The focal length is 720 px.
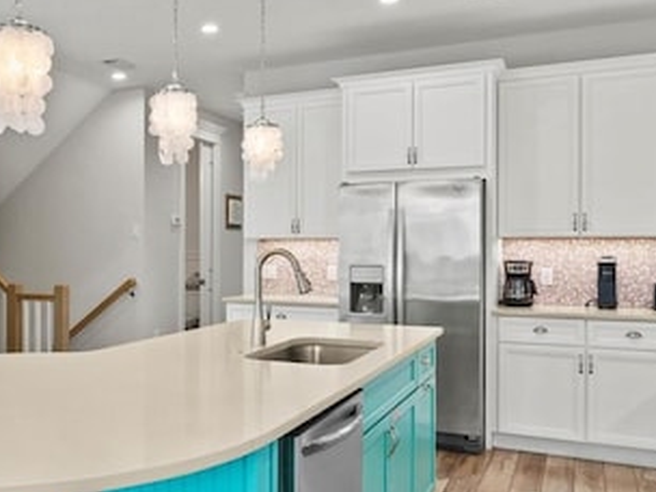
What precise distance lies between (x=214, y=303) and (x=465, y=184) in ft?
12.6

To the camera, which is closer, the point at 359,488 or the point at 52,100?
the point at 359,488

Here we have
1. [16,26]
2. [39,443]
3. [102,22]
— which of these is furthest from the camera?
[102,22]

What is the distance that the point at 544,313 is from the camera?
4708 millimetres

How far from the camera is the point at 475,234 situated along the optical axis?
470cm

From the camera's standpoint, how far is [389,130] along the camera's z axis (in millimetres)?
5008

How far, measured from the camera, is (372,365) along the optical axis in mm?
2448

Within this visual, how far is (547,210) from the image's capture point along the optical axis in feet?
16.2

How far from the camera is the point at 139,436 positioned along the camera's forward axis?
1.44 meters

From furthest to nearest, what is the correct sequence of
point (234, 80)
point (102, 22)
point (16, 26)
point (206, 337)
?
point (234, 80) → point (102, 22) → point (206, 337) → point (16, 26)

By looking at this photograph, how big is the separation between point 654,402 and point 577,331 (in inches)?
21.5

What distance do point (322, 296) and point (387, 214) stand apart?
102cm

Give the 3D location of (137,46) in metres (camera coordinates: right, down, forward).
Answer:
(-1.39, -1.45, 5.04)

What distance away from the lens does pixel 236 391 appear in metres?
1.95

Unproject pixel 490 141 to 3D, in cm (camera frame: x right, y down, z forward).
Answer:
(99, -66, 483)

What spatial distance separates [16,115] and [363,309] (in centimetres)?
317

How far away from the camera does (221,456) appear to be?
137 centimetres

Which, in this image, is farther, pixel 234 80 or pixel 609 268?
pixel 234 80

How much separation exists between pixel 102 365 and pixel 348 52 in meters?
3.82

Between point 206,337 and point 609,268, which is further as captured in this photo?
point 609,268

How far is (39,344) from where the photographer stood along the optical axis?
17.2 feet

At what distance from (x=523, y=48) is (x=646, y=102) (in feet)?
2.93

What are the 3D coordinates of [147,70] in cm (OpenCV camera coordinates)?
(-149, -146, 574)
